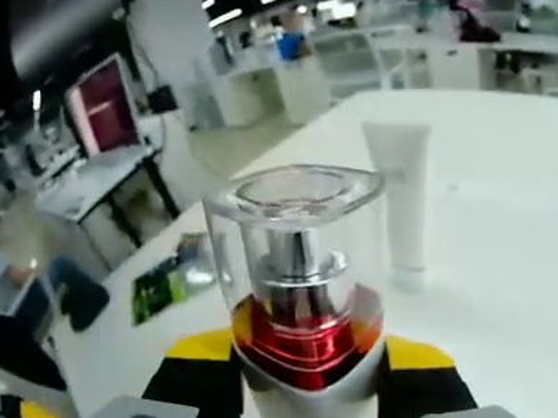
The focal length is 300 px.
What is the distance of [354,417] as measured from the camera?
83 millimetres

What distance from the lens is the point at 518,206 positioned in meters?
0.336

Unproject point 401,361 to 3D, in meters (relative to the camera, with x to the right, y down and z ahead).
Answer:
(0.036, 0.048, 0.080)

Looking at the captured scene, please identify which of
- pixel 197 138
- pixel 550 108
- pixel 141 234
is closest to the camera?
pixel 550 108

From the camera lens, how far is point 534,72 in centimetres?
146.0

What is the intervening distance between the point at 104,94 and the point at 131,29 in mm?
4184

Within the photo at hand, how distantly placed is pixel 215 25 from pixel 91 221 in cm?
390.7

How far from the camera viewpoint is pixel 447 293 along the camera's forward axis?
0.927ft

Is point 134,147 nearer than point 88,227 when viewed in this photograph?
Yes

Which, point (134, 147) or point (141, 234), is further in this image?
point (141, 234)

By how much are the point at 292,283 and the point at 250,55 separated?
3571 millimetres

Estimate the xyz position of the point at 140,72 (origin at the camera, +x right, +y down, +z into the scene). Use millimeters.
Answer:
(-2090, -1958, 3838)

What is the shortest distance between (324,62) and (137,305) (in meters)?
1.880

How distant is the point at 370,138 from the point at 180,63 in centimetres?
452.5

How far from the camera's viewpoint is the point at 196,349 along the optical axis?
8.6 centimetres

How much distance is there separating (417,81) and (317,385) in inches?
95.94

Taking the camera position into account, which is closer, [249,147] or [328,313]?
[328,313]

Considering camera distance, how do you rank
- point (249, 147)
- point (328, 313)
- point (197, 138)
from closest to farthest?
point (328, 313)
point (249, 147)
point (197, 138)

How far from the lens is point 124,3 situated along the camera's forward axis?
0.401m

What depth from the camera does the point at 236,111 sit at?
3.579 meters

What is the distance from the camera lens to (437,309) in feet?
0.893

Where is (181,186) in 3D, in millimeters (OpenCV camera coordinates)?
(-709, -161, 2146)

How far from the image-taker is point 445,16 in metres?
2.252
